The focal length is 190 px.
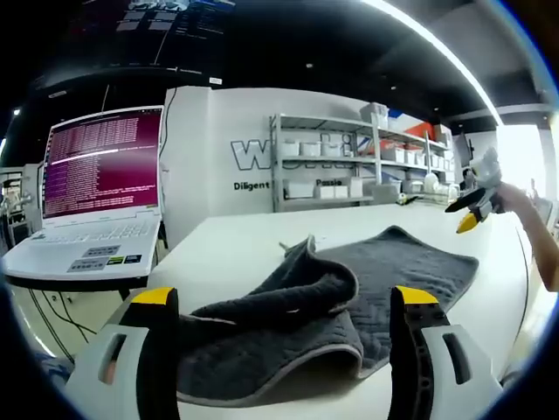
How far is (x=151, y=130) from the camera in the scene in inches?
11.38

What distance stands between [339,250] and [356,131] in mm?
3125

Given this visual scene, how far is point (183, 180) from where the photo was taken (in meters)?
2.328

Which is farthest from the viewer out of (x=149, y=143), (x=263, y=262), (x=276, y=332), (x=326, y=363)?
(x=263, y=262)

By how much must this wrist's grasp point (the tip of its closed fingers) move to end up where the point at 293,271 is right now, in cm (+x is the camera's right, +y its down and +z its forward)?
(1.9, 4.5, 15.1)

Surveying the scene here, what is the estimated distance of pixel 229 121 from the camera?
2.536 metres

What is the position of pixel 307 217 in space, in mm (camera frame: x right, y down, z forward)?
(127, 40, 949)

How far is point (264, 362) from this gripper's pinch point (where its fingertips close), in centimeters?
10.6

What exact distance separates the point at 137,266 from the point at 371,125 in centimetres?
305.4

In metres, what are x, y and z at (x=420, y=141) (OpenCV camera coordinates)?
(2.886, -1.431, 2.908)

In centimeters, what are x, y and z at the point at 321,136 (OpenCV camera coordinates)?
(65.2, -122.4, 292.0)

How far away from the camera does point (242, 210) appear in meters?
2.739

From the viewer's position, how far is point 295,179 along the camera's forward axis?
2.884m

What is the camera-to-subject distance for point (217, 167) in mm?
2566

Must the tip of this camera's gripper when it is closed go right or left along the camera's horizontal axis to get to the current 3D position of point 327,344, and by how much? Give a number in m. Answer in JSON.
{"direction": "right", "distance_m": 0.037}

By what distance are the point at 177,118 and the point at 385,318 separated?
118.06 inches

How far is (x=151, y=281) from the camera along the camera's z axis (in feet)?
0.969

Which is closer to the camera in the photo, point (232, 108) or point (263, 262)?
point (263, 262)

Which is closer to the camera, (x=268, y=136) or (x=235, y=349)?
(x=235, y=349)

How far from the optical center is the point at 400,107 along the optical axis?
3.120 metres

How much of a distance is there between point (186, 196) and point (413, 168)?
14.164ft

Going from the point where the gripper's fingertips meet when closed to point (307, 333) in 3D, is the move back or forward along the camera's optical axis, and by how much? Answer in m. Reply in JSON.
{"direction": "forward", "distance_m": 0.048}

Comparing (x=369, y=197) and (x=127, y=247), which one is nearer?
(x=127, y=247)

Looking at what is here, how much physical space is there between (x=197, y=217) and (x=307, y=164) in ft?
6.091

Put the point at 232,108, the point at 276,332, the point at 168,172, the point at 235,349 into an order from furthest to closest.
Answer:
the point at 232,108 → the point at 168,172 → the point at 276,332 → the point at 235,349

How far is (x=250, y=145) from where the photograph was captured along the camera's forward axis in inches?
104.95

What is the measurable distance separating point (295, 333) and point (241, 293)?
13.8 centimetres
